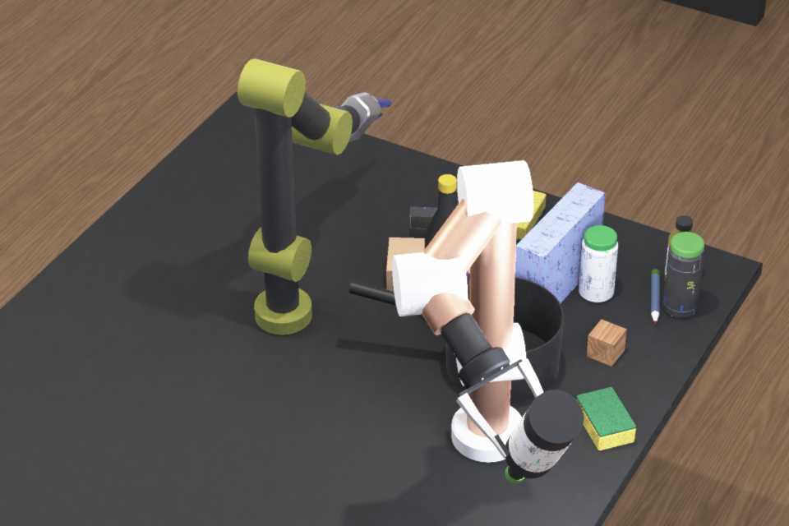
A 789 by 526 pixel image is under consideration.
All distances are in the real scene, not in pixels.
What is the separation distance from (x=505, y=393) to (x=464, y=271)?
34.9 cm

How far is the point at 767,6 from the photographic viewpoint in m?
5.87

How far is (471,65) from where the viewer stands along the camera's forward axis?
18.464 feet

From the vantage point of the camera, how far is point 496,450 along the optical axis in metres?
3.07

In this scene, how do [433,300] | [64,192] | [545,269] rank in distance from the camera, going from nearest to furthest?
[433,300]
[545,269]
[64,192]

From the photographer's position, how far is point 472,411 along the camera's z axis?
107.26 inches

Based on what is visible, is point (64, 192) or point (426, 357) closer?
point (426, 357)

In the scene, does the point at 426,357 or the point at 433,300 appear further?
the point at 426,357

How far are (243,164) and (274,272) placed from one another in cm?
51.3

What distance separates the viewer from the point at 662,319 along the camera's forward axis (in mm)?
3357

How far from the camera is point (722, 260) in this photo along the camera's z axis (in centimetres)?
348.0

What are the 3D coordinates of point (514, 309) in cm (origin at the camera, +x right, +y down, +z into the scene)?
(21.0, 8.1, 330.9)

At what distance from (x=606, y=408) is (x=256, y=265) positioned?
64.6 centimetres

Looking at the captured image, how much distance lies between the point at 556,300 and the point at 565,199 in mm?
230

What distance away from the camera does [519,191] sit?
277.8cm

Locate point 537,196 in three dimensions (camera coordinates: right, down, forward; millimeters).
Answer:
(268, -126, 3572)

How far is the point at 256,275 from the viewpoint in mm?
3455
